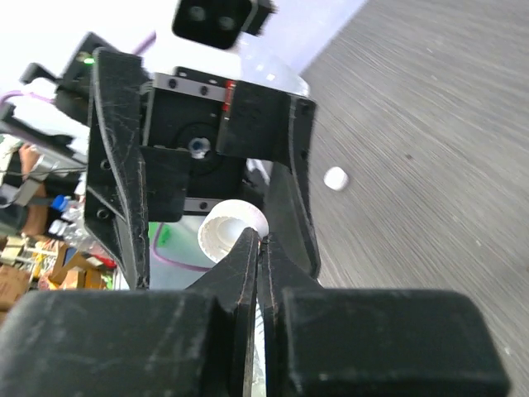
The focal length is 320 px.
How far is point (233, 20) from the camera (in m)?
0.194
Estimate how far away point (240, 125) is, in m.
0.217
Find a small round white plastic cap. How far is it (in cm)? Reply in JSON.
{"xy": [335, 178], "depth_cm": 46.3}
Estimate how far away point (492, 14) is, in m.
0.410
